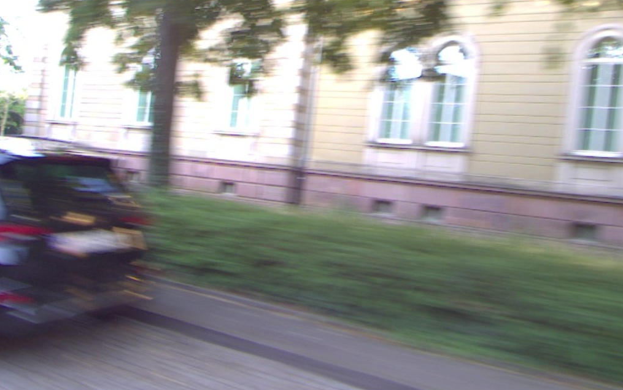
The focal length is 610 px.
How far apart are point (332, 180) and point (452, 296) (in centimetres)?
1541

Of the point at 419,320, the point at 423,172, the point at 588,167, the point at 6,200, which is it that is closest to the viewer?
the point at 6,200

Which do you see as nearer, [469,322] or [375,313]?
[469,322]

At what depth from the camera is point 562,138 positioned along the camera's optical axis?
16.9 m

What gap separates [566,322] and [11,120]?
161 ft

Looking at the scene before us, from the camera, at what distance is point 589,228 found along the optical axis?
16.4 m

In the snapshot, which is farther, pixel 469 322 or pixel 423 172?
pixel 423 172

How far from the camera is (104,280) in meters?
4.82

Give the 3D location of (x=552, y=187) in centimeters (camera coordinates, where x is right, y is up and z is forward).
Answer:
(687, 23, 1691)

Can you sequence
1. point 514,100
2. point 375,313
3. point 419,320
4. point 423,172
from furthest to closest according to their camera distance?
point 423,172 > point 514,100 > point 375,313 > point 419,320

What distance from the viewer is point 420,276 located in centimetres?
550

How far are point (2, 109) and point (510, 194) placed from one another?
4016 centimetres

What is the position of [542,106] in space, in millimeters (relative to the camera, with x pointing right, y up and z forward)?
(6695, 2472, 17285)

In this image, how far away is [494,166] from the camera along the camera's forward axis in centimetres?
1792

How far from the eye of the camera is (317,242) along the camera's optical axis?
639cm

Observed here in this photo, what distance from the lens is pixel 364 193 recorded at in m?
20.1

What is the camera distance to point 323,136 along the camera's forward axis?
21.3 metres

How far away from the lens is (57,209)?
4.52 metres

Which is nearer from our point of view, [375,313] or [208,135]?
[375,313]

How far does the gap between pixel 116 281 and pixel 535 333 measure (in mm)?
3386

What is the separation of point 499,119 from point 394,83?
7024 mm

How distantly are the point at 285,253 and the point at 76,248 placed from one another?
2.50 meters

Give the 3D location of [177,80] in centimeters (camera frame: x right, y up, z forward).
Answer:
(-197, 163, 916)
